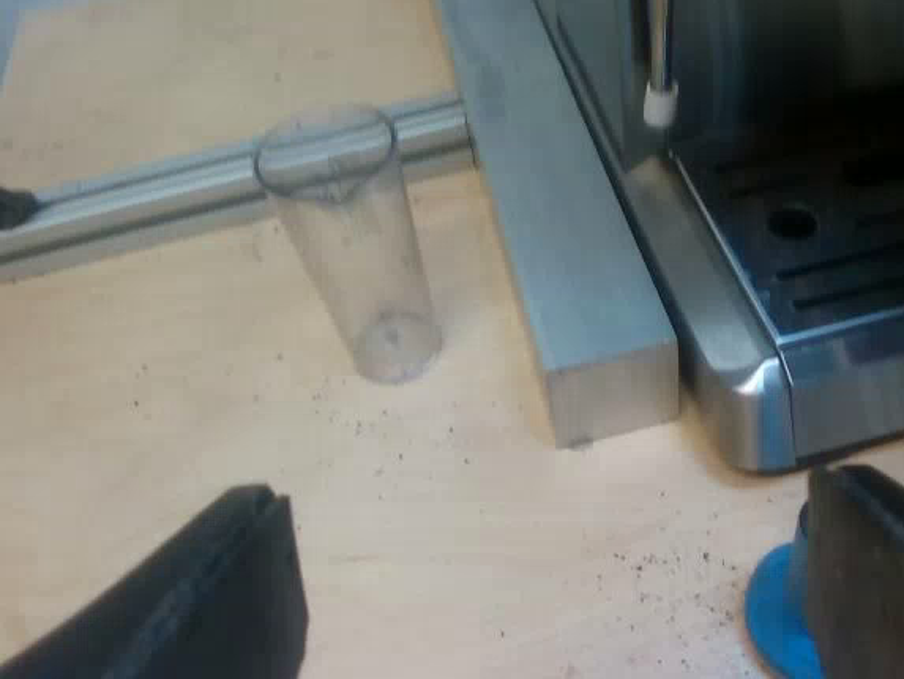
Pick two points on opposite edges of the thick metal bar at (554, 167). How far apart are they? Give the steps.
Real size ≈ 5.0 cm
Edges: (488, 186), (598, 155)
Apparent size = sqrt((598 - 488)^2 + (186 - 155)^2) = 114 px
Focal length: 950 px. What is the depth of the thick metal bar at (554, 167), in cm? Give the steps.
Depth = focal length * real size / apparent size = 950 * 5.0 / 114 = 41.7 cm
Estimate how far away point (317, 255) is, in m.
0.360
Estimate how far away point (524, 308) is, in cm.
37.5
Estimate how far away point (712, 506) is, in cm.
36.1
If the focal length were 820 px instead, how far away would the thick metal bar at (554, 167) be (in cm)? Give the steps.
Depth = focal length * real size / apparent size = 820 * 5.0 / 114 = 36.0 cm
